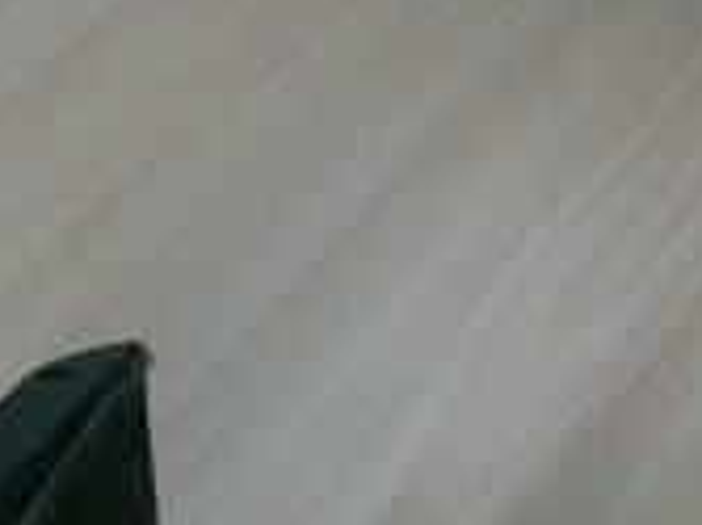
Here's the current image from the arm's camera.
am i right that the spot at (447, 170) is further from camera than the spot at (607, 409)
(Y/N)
Y.
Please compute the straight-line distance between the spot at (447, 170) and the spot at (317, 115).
1.2 inches.
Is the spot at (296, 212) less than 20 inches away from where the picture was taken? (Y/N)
Y.
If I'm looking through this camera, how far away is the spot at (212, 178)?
7.1 inches.
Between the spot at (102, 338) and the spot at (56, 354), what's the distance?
0.3 inches.
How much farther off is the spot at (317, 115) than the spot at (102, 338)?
1.0 inches.
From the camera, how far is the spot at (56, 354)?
6.3 inches.
